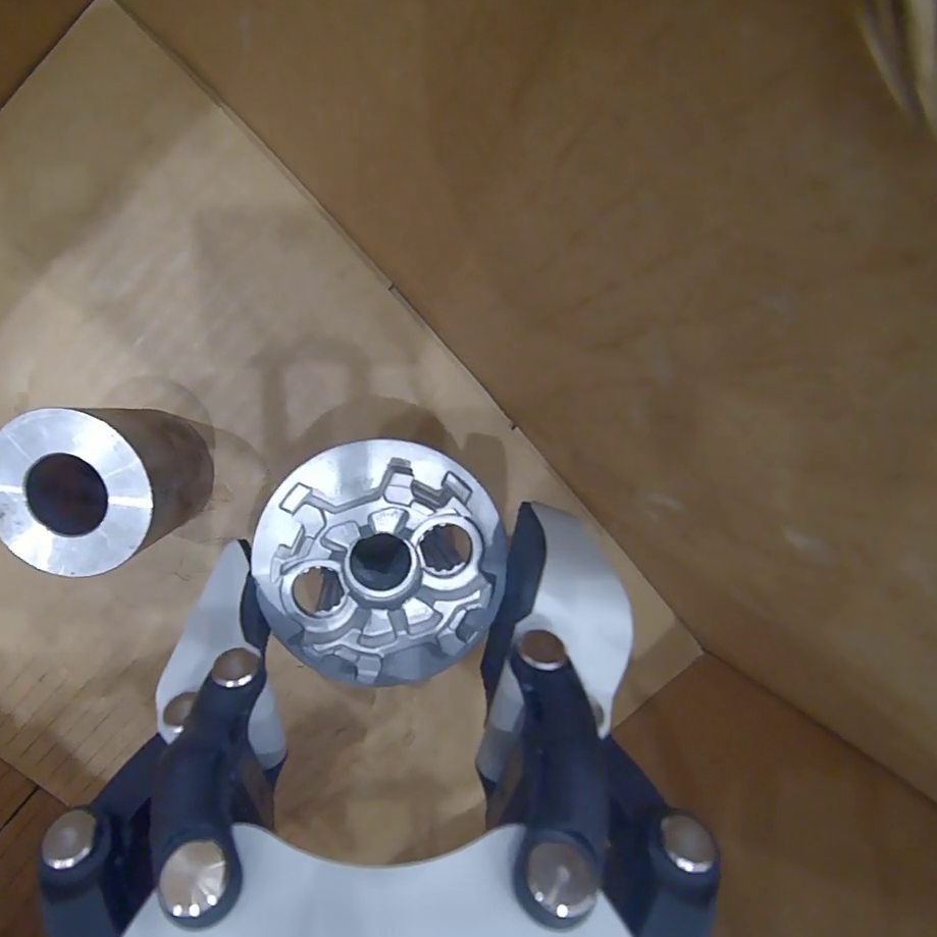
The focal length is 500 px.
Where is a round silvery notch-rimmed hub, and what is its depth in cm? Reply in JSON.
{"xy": [381, 543], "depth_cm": 11.2}
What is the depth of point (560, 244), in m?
0.066
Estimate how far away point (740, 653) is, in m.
0.149
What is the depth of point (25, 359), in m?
0.148
